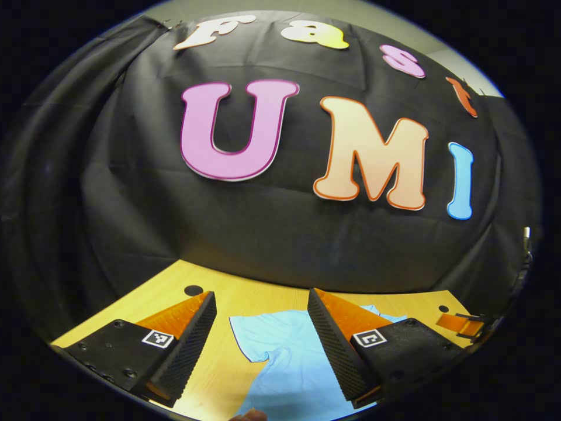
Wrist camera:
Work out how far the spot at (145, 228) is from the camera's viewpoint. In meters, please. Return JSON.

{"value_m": 0.479}

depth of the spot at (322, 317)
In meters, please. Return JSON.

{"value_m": 0.104}

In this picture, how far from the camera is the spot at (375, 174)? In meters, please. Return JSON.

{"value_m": 0.404}

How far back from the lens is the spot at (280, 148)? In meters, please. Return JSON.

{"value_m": 0.412}

